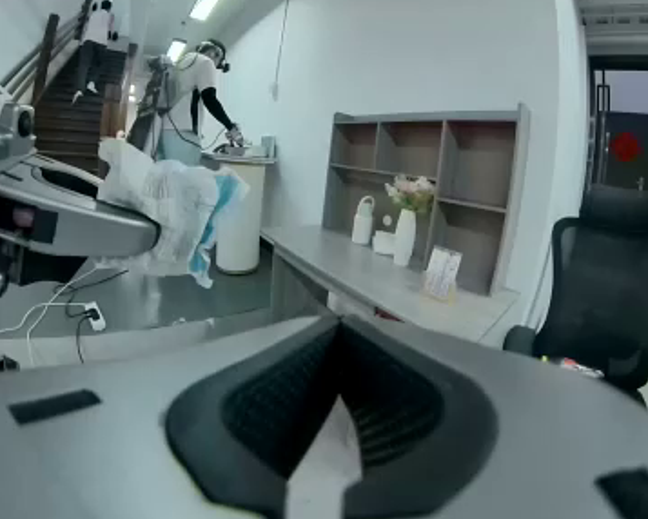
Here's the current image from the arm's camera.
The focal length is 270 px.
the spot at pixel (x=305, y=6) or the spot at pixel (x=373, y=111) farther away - the spot at pixel (x=305, y=6)
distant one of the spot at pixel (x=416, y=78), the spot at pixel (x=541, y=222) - the spot at pixel (x=416, y=78)
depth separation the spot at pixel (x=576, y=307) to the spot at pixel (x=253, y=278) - 0.975 meters
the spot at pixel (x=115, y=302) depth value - 1.236 meters
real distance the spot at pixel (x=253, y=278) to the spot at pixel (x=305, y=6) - 1.998 meters
